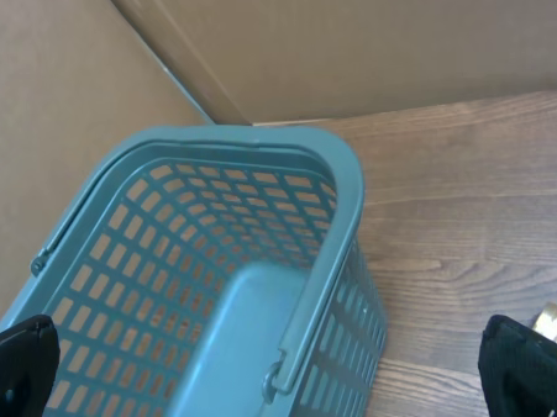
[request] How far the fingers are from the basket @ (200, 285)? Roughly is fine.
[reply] 45 cm
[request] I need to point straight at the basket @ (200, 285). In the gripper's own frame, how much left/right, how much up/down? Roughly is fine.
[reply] left 8 cm, down 27 cm
